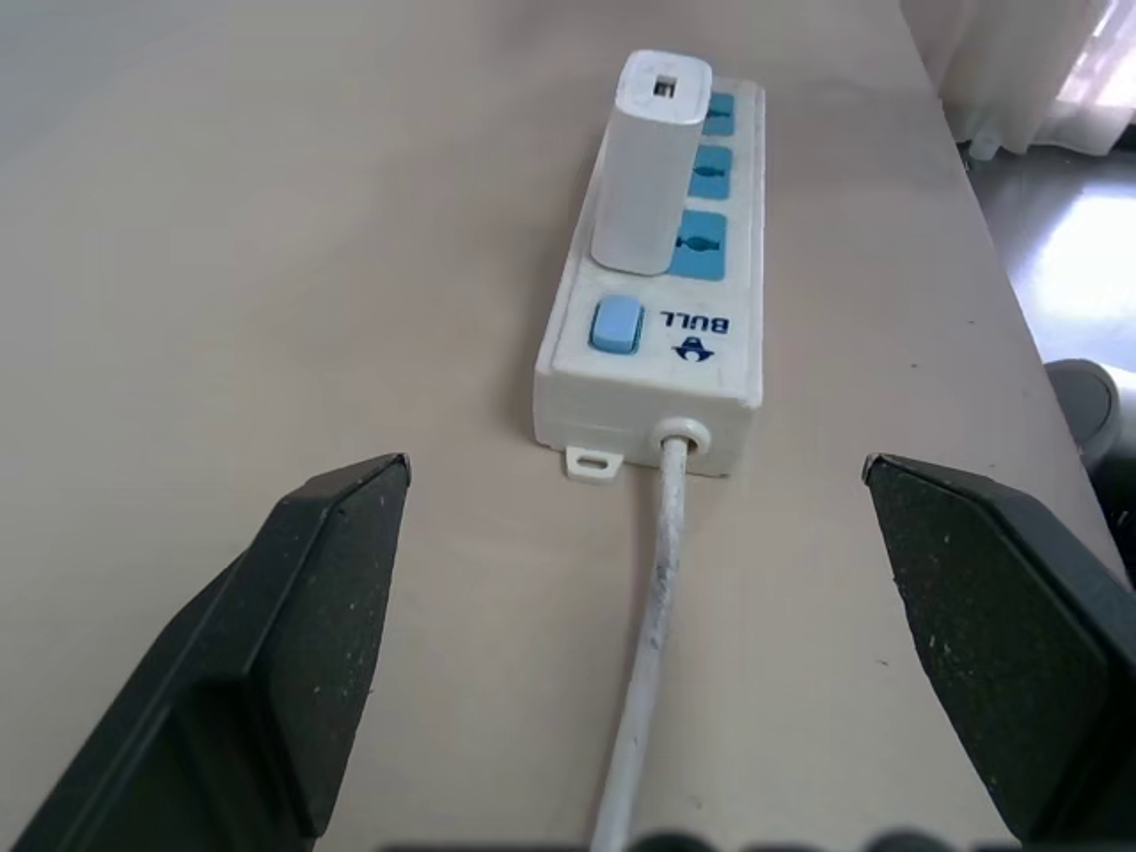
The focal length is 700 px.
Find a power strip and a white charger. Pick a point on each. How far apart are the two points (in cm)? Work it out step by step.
Power strip: at (648, 359), depth ≈ 16.9 cm
White charger: at (661, 107), depth ≈ 15.7 cm
Offset in the image plane ≈ 5.6 cm
Depth offset = 16.9 - 15.7 = 1.2 cm
Distance = √(offset in the image plane² + depth offset²) = √(5.6² + 1.2²) = 5.7 cm
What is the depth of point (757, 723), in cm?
14.9
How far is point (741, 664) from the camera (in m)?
0.156
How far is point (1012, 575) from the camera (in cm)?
6.9
